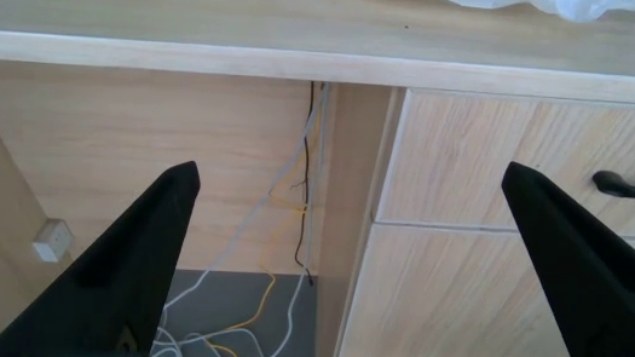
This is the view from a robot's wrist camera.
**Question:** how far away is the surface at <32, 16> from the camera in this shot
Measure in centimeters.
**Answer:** 24.9 cm

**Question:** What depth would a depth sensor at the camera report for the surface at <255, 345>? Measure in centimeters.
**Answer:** 104.2 cm

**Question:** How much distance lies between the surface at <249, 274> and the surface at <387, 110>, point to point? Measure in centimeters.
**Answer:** 99.9 cm

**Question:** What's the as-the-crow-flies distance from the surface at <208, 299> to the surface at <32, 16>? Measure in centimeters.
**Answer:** 99.3 cm

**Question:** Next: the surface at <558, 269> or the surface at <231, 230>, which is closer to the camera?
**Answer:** the surface at <558, 269>

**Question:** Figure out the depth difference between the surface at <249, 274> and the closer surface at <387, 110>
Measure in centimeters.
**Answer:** 91.1 cm

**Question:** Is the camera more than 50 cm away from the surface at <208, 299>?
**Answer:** yes

